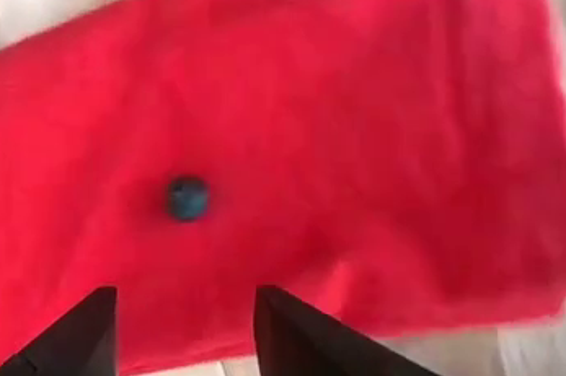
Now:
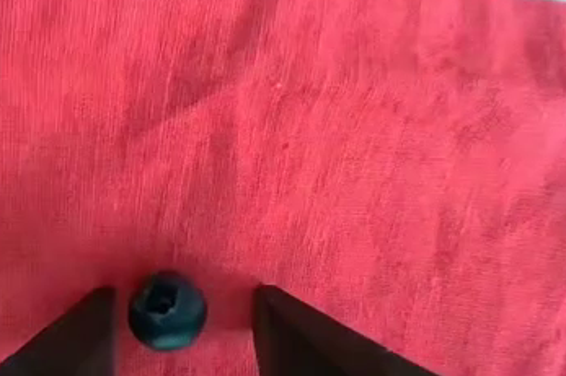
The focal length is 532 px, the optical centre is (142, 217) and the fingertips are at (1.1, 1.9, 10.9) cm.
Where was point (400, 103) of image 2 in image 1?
[256, 30]
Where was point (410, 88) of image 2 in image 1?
[257, 20]
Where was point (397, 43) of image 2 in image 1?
out of view
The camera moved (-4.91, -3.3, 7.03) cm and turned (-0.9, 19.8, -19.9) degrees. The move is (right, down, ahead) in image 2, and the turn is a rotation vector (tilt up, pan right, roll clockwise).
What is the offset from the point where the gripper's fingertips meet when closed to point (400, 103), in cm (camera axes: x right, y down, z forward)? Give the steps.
Same point in image 1: (256, 30)
Lens distortion: small
With the camera's turn undone = (256, 30) rotated by (0.9, -19.8, 19.9) degrees = (131, 44)
Parallax in x = 131 - 400 = -269 px
Pixels from centre = 131 - 142 = -11 px
Depth = (focal length * move right - pixels from centre * move ahead) / parallax = (532 * (-4.91) - (-11) * 7.03) / (-269) = (-2612.12 - (-77.33)) / (-269) = -2534.79 / (-269) = 9.4 cm
Right of the camera = (x - centre x) * depth / focal length = (400 - 142) * 9.4 / 532 = 4.6 cm
Down from the camera = (y - centre y) * depth / focal length = (103 - 217) * 9.4 / 532 = -2.0 cm
From the fingertips = (right, down, depth) - fingertips = (4.6, -2.0, 9.4) - (1.1, 1.9, 10.9) = (3.5, -3.9, -1.5) cm
Between the fingers? no
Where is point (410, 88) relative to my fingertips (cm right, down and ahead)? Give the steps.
Same point in image 1: (257, 20)
Lens distortion: small
With the camera's turn undone = (257, 20) rotated by (0.9, -19.8, 19.9) degrees = (135, 36)
Parallax in x = 135 - 410 = -275 px
Pixels from centre = 135 - 142 = -7 px
Depth = (focal length * move right - pixels from centre * move ahead) / parallax = (532 * (-4.91) - (-7) * 7.03) / (-275) = (-2612.12 - (-49.21)) / (-275) = -2562.91 / (-275) = 9.3 cm
Right of the camera = (x - centre x) * depth / focal length = (410 - 142) * 9.3 / 532 = 4.7 cm
Down from the camera = (y - centre y) * depth / focal length = (88 - 217) * 9.3 / 532 = -2.3 cm
From the fingertips = (right, down, depth) - fingertips = (4.7, -2.3, 9.3) - (1.1, 1.9, 10.9) = (3.6, -4.2, -1.6) cm
Between the fingers? no
